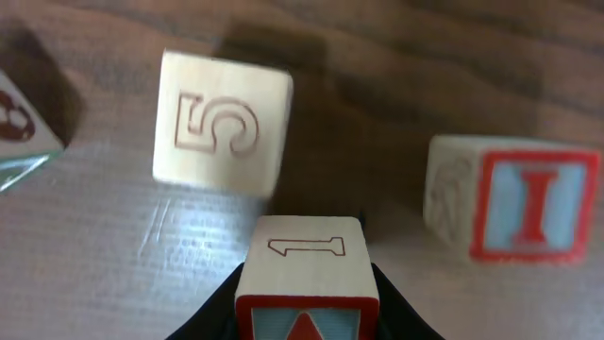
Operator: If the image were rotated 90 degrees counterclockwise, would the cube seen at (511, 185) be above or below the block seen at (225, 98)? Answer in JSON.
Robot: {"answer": "above"}
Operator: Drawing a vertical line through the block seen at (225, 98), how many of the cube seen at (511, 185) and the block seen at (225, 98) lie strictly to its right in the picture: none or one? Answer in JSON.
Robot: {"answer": "one"}
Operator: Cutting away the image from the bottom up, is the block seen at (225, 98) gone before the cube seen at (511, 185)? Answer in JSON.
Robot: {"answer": "no"}
